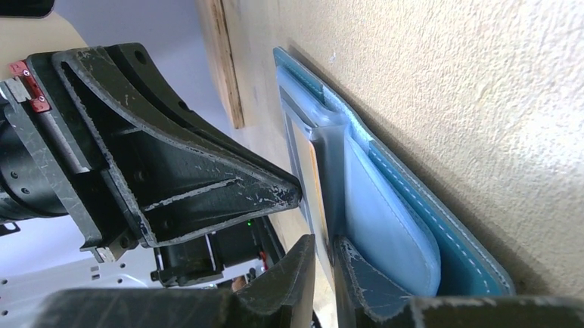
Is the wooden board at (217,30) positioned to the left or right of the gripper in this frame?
left

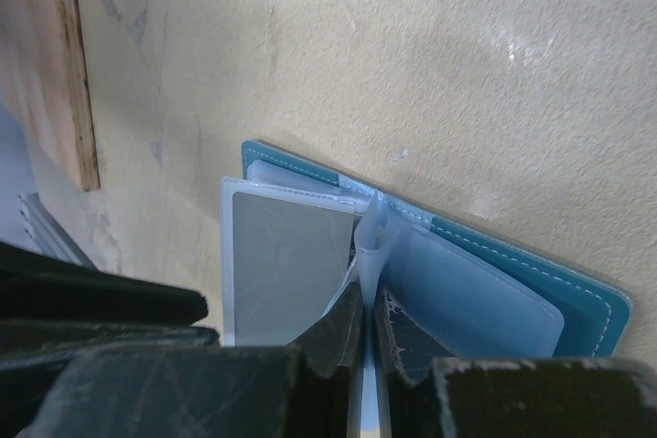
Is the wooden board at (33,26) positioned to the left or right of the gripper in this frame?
left

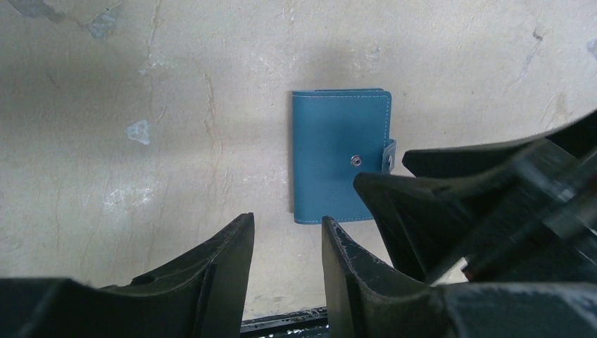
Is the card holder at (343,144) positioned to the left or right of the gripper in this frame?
right

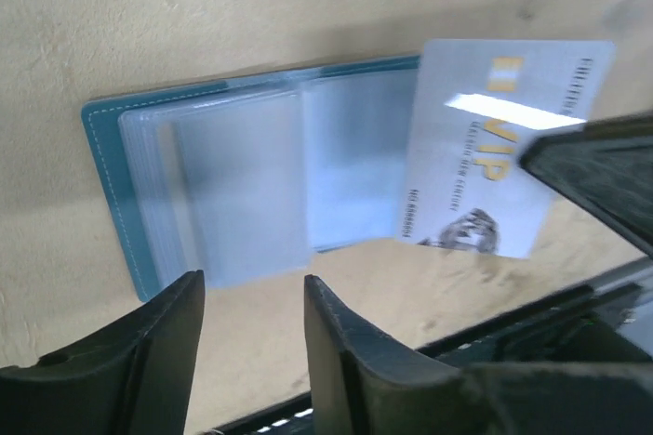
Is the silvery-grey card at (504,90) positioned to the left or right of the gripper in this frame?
right

